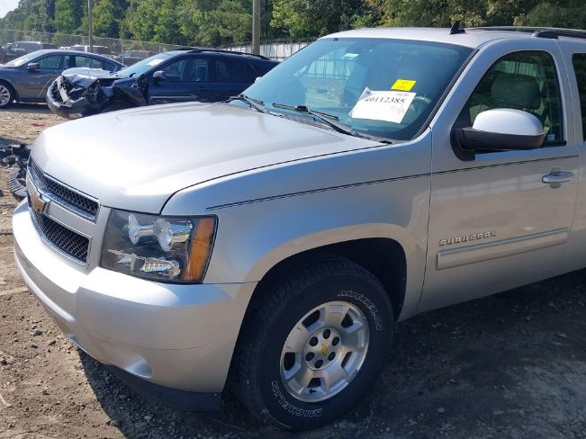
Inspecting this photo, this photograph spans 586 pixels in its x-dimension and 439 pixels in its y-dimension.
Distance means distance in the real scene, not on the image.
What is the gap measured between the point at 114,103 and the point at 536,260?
868 centimetres

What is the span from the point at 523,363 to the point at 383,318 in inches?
51.2

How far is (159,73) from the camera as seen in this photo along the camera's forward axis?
11.4m

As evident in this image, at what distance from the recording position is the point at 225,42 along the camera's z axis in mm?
58223

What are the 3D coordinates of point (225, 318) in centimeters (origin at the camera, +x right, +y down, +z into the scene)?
(-28, 41, 271)

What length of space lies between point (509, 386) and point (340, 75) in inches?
83.5

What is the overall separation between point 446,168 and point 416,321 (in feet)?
5.06

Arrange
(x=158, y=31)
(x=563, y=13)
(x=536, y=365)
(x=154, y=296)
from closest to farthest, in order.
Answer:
(x=154, y=296) → (x=536, y=365) → (x=563, y=13) → (x=158, y=31)

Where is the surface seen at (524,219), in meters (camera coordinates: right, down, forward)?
(1.34, 0.00, 3.74)

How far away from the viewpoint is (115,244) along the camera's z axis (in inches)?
108

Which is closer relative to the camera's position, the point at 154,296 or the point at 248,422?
the point at 154,296

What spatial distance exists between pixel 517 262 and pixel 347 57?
167cm

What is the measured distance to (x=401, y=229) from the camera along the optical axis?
10.5ft

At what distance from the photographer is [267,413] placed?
300 centimetres

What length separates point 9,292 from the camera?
4.62 metres

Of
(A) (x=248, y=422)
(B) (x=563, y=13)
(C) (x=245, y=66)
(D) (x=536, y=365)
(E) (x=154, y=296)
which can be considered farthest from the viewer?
(B) (x=563, y=13)

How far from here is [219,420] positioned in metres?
3.27

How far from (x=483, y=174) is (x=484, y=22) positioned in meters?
19.5

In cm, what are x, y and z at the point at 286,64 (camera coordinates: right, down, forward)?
(-4, -109, 461)

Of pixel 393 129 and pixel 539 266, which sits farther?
pixel 539 266

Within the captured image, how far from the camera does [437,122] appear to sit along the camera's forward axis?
3387 mm

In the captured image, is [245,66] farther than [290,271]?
Yes

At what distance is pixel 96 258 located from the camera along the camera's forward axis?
2.78 meters
